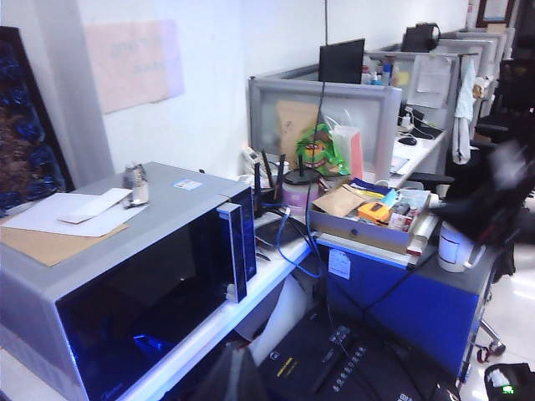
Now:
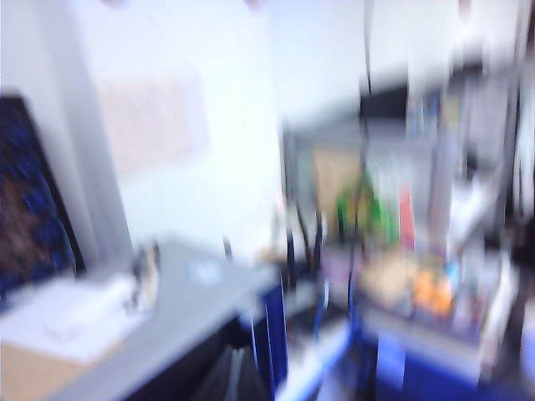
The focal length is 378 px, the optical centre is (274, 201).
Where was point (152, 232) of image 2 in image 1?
[134, 160]
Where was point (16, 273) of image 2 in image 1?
[12, 191]
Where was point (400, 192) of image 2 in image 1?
[351, 131]
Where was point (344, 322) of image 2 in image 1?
[302, 237]
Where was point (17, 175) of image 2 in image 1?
[9, 104]
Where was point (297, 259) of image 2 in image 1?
[262, 191]
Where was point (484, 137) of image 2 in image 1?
[429, 94]
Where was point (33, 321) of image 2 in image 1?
[45, 215]
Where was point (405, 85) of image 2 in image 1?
[360, 43]
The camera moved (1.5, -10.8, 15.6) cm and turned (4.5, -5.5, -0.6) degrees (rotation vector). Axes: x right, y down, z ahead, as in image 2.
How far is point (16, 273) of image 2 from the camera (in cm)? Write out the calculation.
Match in image 1: (12, 191)
Lens distortion: small
Without the rotation = (12, 191) rotated by (-4.5, 5.5, 0.6) degrees = (62, 218)
Disparity in y = 218 - 273 = -55 px
Pixels from centre = 218 - 201 = 17 px
Depth = (focal length · move down - pixels from centre · move ahead) / disparity = (378 · (-10.8) - 17 · 15.6) / (-55) = (-4082.4 - 265.2) / (-55) = -4347.6 / (-55) = 79.0 cm
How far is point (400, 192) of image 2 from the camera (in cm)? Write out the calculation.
Match in image 1: (351, 131)
Lens distortion: small
Without the rotation = (351, 131) rotated by (-4.5, 5.5, 0.6) degrees = (389, 161)
Disparity in y = 161 - 192 = -31 px
Pixels from centre = 161 - 201 = -40 px
Depth = (focal length · move down - pixels from centre · move ahead) / disparity = (378 · (-10.8) - (-40) · 15.6) / (-31) = (-4082.4 - (-624)) / (-31) = -3458.4 / (-31) = 111.6 cm
